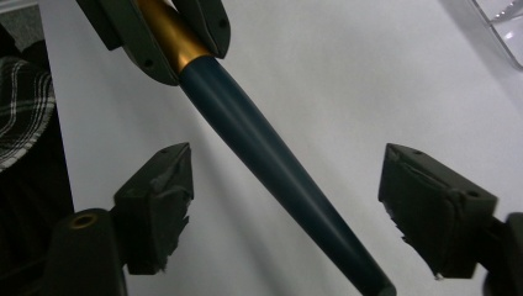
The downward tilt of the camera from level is 74 deg.
